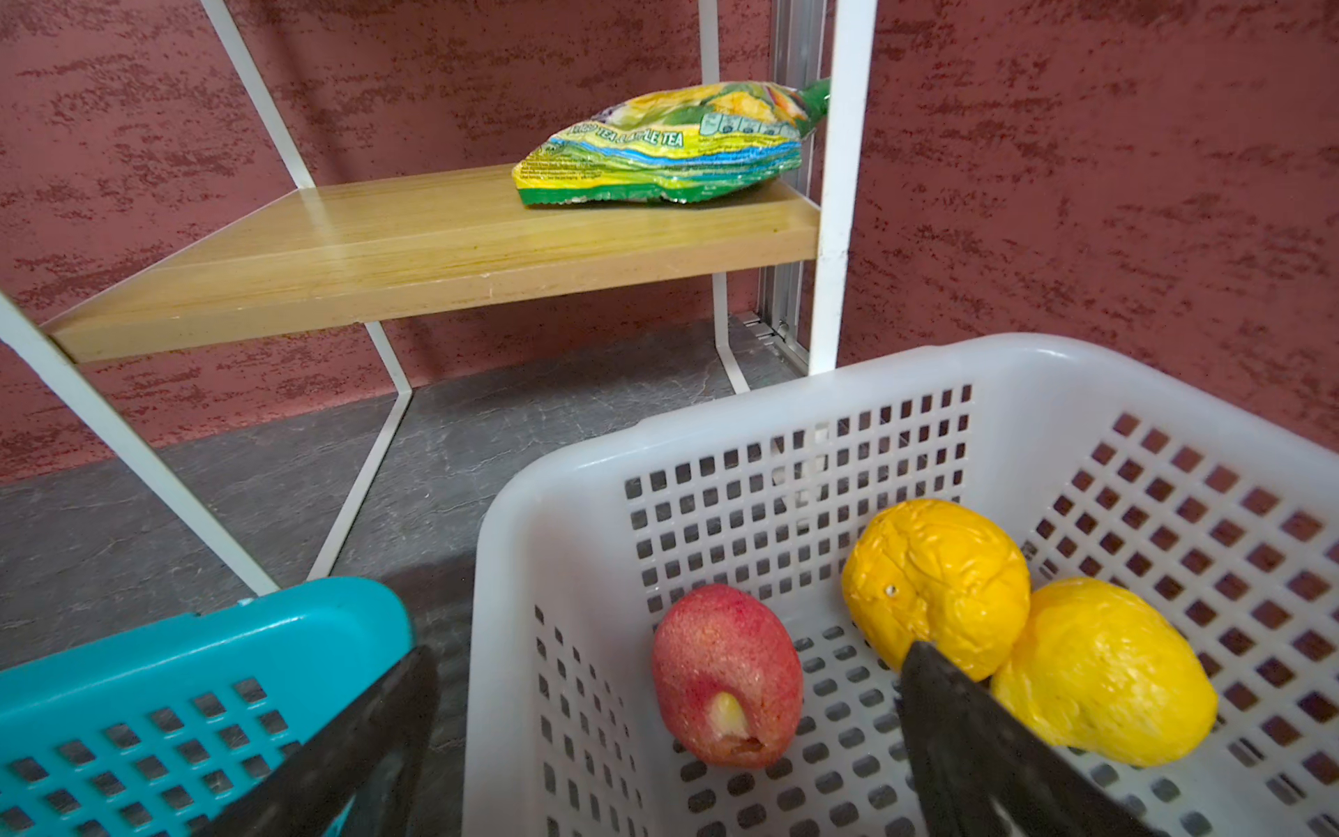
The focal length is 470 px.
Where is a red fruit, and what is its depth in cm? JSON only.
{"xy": [724, 674], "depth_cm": 16.0}
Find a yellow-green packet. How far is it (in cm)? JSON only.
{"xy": [667, 145], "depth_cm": 20.0}
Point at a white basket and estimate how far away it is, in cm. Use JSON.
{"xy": [724, 420], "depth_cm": 19.0}
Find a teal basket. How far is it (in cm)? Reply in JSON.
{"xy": [182, 653], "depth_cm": 12.8}
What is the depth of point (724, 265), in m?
0.178
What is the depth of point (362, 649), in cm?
13.3
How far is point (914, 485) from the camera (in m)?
0.217
